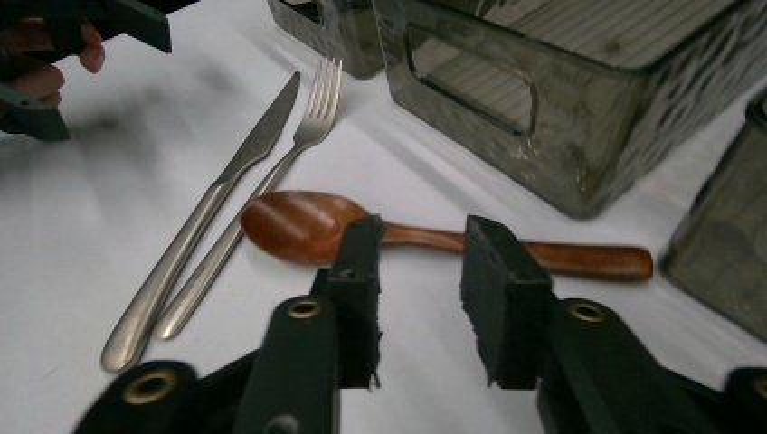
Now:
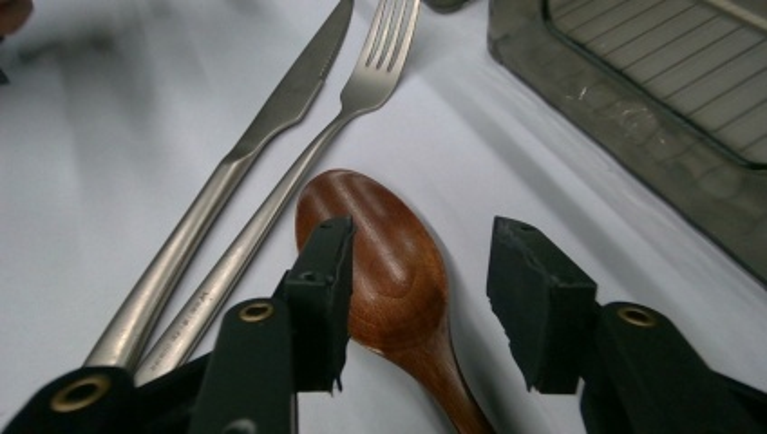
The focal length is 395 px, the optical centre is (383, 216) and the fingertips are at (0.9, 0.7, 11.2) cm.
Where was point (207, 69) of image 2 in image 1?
[194, 131]
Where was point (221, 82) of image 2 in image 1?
[205, 138]
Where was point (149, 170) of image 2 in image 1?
[155, 201]
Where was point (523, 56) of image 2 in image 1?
[411, 98]
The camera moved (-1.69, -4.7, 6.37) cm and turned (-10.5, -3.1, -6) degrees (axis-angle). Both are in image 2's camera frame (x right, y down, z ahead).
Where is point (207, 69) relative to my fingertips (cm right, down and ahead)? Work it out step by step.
Same point in image 1: (194, 131)
Lens distortion: small
Corrected for the turn = (194, 131) rotated by (10.5, 3.1, 6) degrees = (223, 35)
Shift in y = 35 - 69 = -34 px
Pixels from centre = 35 - 216 = -181 px
Depth = (focal length * move down - pixels from centre * move ahead) / shift = (395 * (-4.7) - (-181) * 6.37) / (-34) = (-1856.5 - (-1152.97)) / (-34) = -703.53 / (-34) = 20.7 cm
Right of the camera = (x - centre x) * depth / focal length = (207 - 383) * 20.7 / 395 = -9.2 cm
Down from the camera = (y - centre y) * depth / focal length = (69 - 216) * 20.7 / 395 = -7.7 cm
From the fingertips = (right, down, depth) - fingertips = (-9.2, -7.7, 20.7) - (0.9, 0.7, 11.2) = (-10.1, -8.4, 9.5) cm
Is that point where the fingertips would close? no
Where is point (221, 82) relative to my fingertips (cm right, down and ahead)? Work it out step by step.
Same point in image 1: (205, 138)
Lens distortion: small
Corrected for the turn = (205, 138) rotated by (10.5, 3.1, 6) degrees = (234, 44)
Shift in y = 44 - 82 = -38 px
Pixels from centre = 44 - 216 = -172 px
Depth = (focal length * move down - pixels from centre * move ahead) / shift = (395 * (-4.7) - (-172) * 6.37) / (-38) = (-1856.5 - (-1095.64)) / (-38) = -760.86 / (-38) = 20.0 cm
Right of the camera = (x - centre x) * depth / focal length = (221 - 383) * 20.0 / 395 = -8.2 cm
Down from the camera = (y - centre y) * depth / focal length = (82 - 216) * 20.0 / 395 = -6.8 cm
From the fingertips = (right, down, depth) - fingertips = (-8.2, -6.8, 20.0) - (0.9, 0.7, 11.2) = (-9.1, -7.5, 8.8) cm
Is that point where the fingertips would close? no
